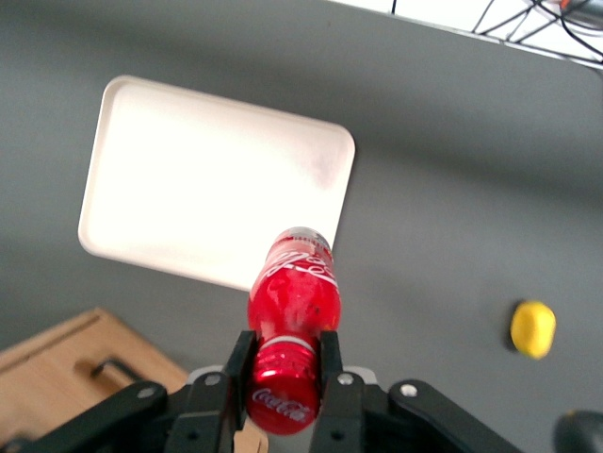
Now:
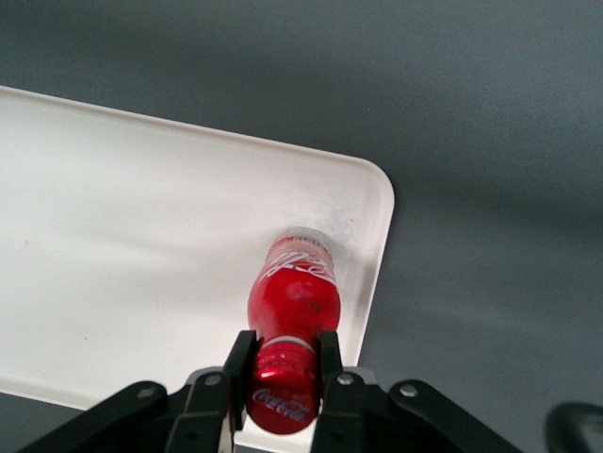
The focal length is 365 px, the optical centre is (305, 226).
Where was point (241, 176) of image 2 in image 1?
[269, 134]
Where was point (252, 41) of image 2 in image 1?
[278, 60]
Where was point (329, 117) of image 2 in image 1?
[319, 103]
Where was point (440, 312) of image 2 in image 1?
[380, 216]
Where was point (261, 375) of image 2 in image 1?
moved
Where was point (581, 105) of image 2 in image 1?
[457, 102]
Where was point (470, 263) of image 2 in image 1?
[397, 188]
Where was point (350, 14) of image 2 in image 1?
[332, 47]
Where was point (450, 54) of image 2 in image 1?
[387, 71]
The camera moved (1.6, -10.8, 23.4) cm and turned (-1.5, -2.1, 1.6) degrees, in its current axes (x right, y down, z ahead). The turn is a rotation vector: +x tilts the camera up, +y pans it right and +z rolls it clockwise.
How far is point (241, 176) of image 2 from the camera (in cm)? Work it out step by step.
Same point in image 1: (269, 134)
Lens distortion: small
Without the rotation = (269, 134) rotated by (1.5, 2.1, -1.6) degrees = (280, 125)
Disparity in y = 125 - 176 = -51 px
Pixels from centre = 125 - 226 = -101 px
Depth = (focal length * move down - pixels from centre * move ahead) / disparity = (365 * (-10.8) - (-101) * 23.4) / (-51) = (-3942 - (-2363.4)) / (-51) = -1578.6 / (-51) = 31.0 cm
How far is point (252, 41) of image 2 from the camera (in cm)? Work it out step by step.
Same point in image 1: (278, 60)
Lens distortion: small
Without the rotation = (278, 60) rotated by (1.5, 2.1, -1.6) degrees = (286, 49)
Disparity in x = 286 - 252 = 34 px
Pixels from centre = 286 - 305 = -19 px
Depth = (focal length * move right - pixels from centre * move ahead) / disparity = (365 * 1.6 - (-19) * 23.4) / 34 = (584 - (-444.6)) / 34 = 1028.6 / 34 = 30.3 cm
